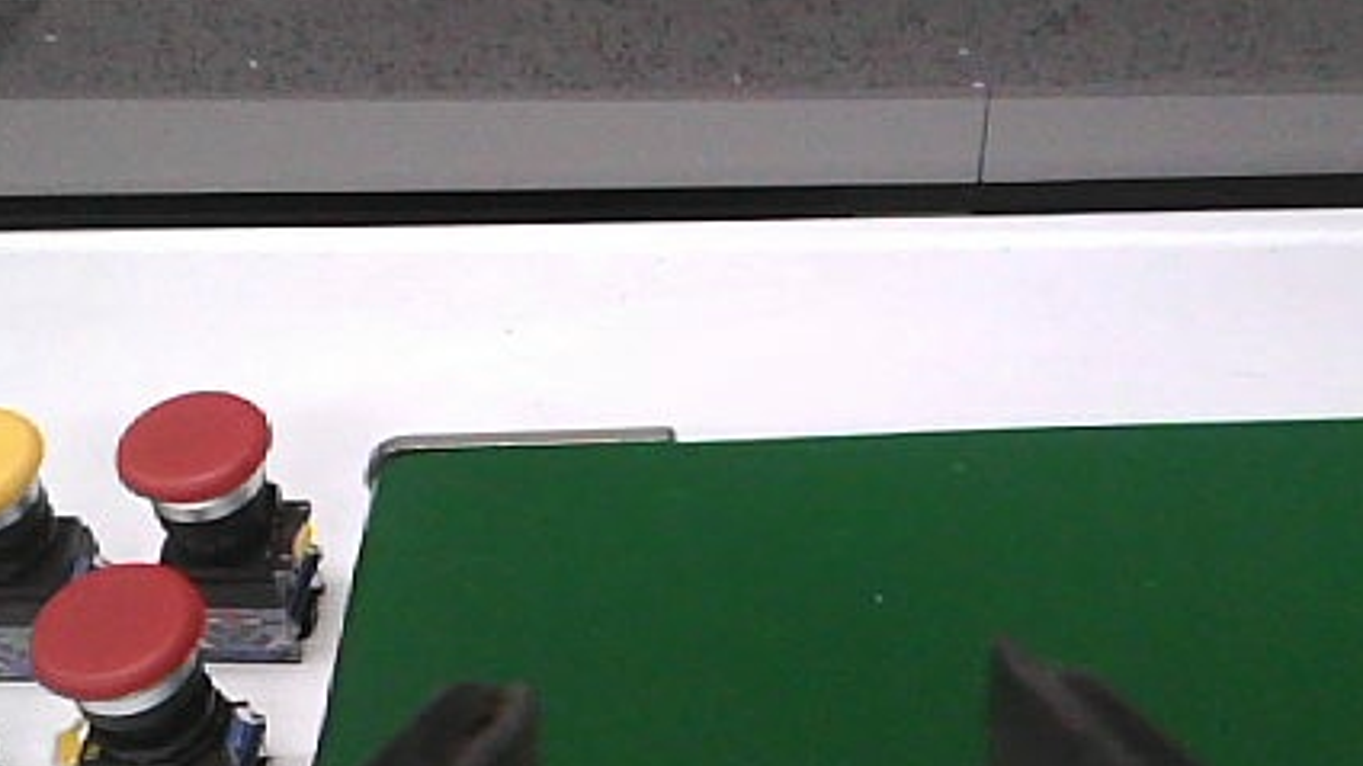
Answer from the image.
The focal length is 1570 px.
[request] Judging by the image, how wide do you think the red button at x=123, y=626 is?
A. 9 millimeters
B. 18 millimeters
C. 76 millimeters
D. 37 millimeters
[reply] D
